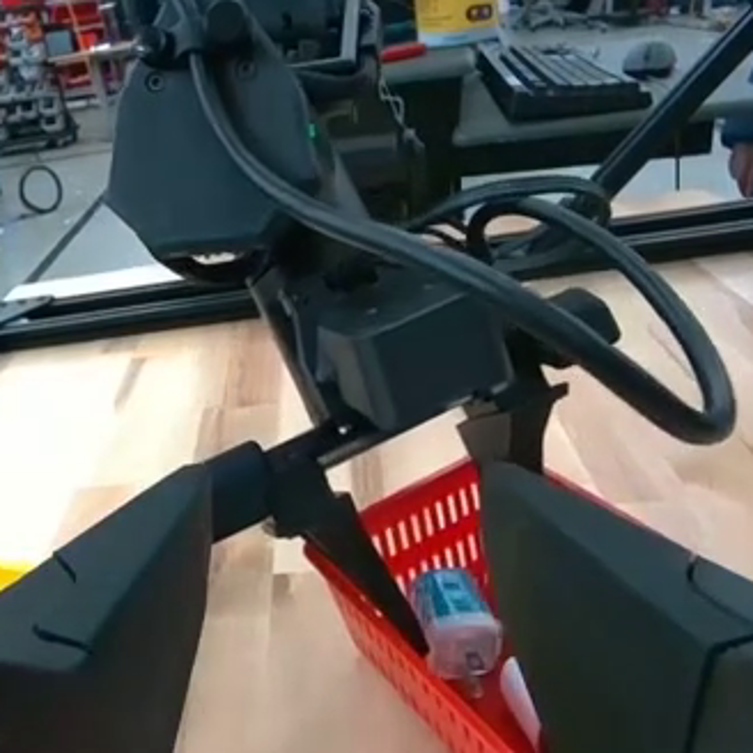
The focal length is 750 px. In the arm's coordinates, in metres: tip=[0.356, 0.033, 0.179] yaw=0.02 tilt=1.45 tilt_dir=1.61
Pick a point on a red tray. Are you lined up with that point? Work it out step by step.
Red tray: at (423, 524)
Where the gripper would land if lowered straight down: below the picture
Error right in the picture ≈ 0.025 m
Error up in the picture ≈ 0.174 m
Picture right, in the arm's axes = (cos(yaw), sin(yaw)) = (cos(0.02), sin(0.02)) = (1.000, 0.020)
Picture up, in the arm's axes = (-sin(yaw), cos(yaw)) = (-0.020, 1.000)
Move = error right × picture right + error up × picture up = 0.025 × (1.000, 0.020) + 0.174 × (-0.020, 1.000) = (0.022, 0.174) m
New position = tip + move = (0.356, 0.033) + (0.022, 0.174) = (0.378, 0.207) m
Length of the move = √(0.022² + 0.174²) = 0.175 m
Lined up (within 0.02 m)? 0.175 ≥ 0.02, so no
